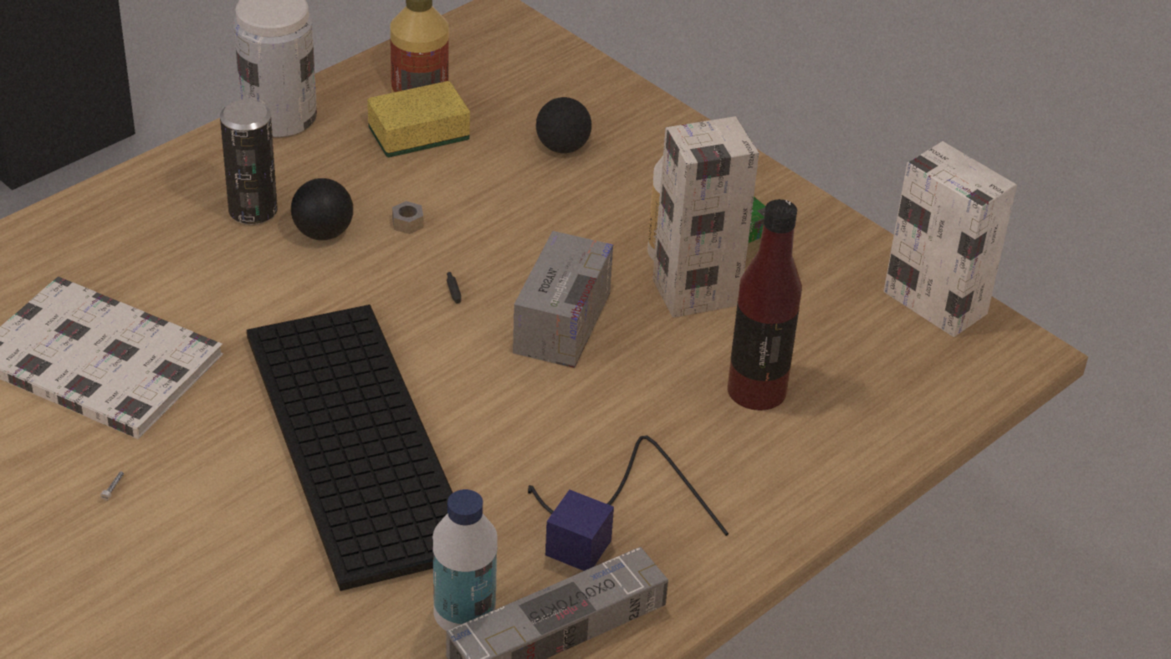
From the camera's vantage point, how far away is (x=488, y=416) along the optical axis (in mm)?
2032

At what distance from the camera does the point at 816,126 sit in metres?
3.682

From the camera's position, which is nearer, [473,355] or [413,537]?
[413,537]

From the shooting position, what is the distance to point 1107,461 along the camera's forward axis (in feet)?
10.101

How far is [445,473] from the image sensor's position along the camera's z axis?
1971 mm

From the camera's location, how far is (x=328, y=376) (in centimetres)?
204.0

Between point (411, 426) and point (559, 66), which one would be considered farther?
point (559, 66)

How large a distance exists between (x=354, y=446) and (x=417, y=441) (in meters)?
0.061

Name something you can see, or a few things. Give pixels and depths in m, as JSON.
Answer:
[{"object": "bottle", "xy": [418, 47], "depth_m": 2.347}]

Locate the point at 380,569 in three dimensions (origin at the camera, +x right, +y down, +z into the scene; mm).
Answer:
(-185, 215, 1859)

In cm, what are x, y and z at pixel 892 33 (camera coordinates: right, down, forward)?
(58.0, -56.0, 391.6)

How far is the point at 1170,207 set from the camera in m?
3.549

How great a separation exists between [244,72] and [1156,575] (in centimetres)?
147.2

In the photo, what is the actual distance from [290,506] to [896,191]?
1853 millimetres

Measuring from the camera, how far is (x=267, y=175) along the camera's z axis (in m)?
2.199

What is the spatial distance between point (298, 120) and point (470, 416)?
49.7cm

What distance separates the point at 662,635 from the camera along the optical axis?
6.016ft

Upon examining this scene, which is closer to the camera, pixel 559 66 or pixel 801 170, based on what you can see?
pixel 559 66
